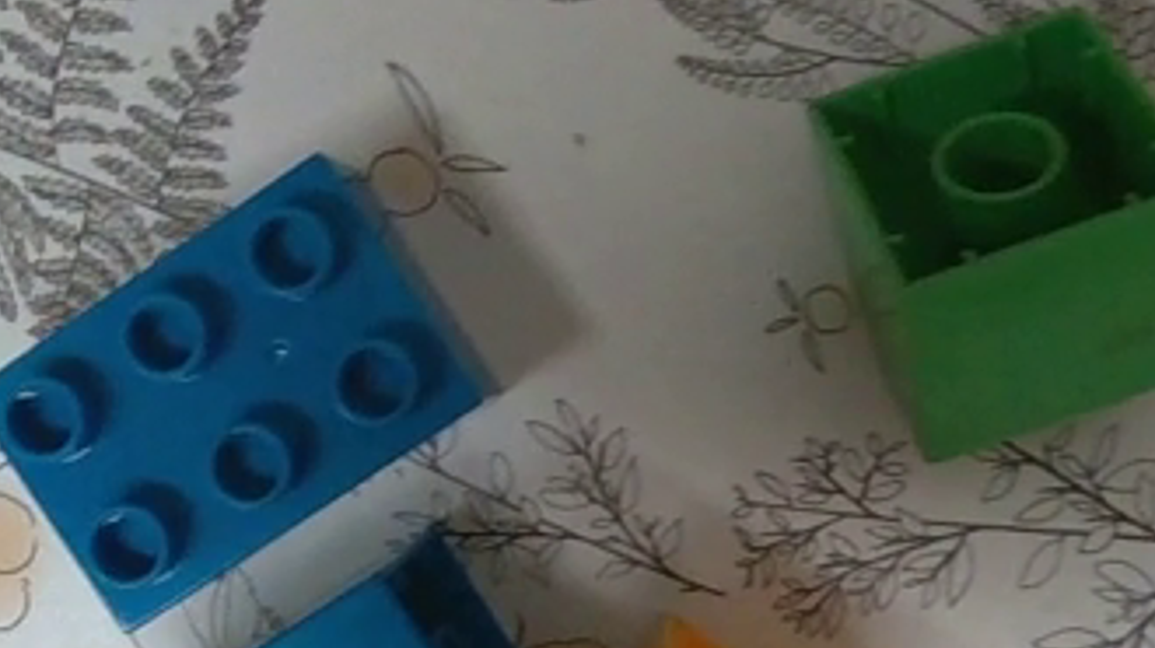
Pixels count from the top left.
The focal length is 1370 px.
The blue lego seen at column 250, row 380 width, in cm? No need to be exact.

~3 cm

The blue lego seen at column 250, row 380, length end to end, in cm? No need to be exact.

~5 cm

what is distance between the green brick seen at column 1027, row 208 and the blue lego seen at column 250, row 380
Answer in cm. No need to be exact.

~8 cm

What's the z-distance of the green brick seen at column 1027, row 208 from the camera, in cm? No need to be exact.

~14 cm

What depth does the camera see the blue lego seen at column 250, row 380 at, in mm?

~144 mm

